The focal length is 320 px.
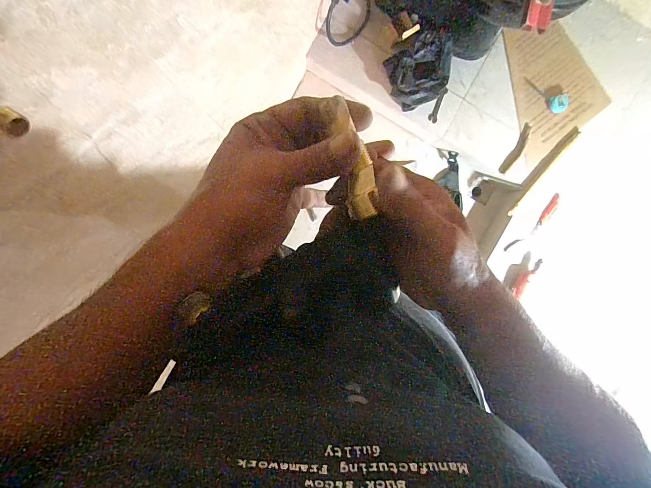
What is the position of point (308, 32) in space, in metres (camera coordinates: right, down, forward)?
(-0.056, -0.714, 1.080)

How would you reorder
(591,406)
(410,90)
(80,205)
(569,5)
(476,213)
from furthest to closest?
(476,213)
(410,90)
(569,5)
(80,205)
(591,406)

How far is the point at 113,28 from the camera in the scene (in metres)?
0.381

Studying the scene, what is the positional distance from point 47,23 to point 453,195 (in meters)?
1.267

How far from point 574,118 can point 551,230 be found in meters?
0.436

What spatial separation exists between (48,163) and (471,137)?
134.7cm

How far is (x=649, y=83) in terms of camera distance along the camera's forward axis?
4.096 ft

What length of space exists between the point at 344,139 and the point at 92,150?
0.423 m

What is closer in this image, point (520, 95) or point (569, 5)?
point (569, 5)

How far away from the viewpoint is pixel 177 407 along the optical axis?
0.931 feet

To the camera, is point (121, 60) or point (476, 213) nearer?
point (121, 60)

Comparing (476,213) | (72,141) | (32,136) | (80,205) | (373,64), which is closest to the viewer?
(32,136)

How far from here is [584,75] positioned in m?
1.227

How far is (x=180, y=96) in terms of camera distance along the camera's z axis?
1.877 feet

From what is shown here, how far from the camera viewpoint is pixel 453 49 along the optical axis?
1.141m

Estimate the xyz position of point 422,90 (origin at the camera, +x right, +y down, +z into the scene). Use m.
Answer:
(0.350, -0.556, 1.155)

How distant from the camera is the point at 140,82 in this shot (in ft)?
1.520

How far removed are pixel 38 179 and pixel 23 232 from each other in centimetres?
7.3

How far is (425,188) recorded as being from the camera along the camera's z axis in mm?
235

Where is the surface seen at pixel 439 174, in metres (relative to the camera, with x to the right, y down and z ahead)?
(0.477, -0.291, 1.335)

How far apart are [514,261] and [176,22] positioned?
1.343m

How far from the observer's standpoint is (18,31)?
0.961ft
